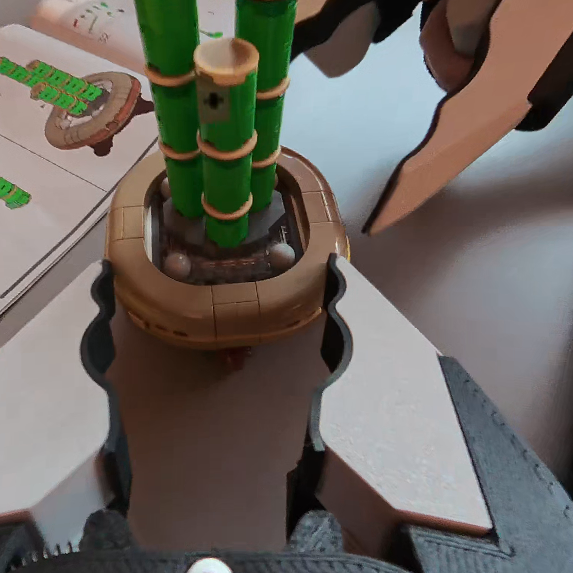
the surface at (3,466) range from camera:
6.0 cm.
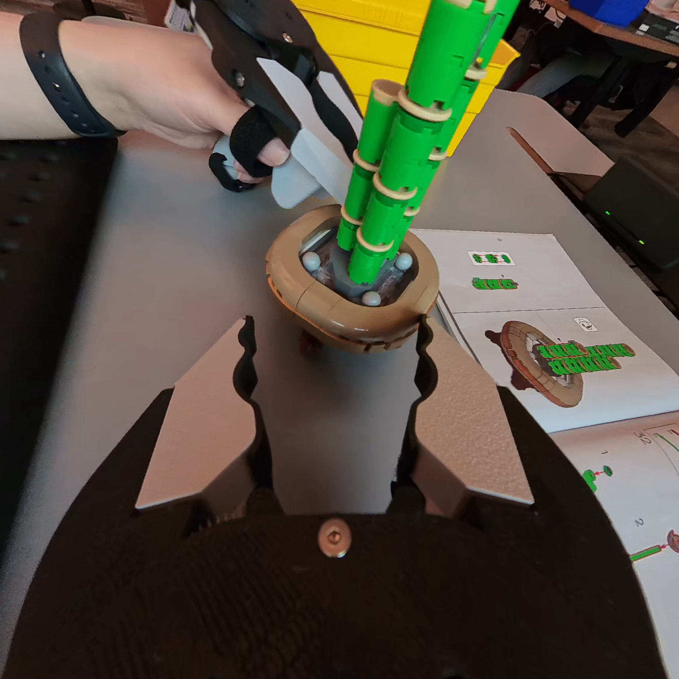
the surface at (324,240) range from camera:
16.8 cm.
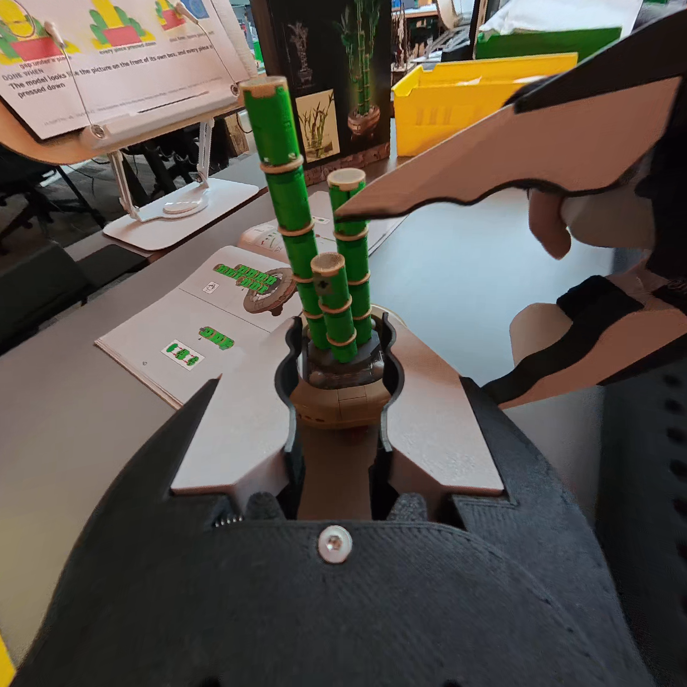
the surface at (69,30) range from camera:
28.7 cm.
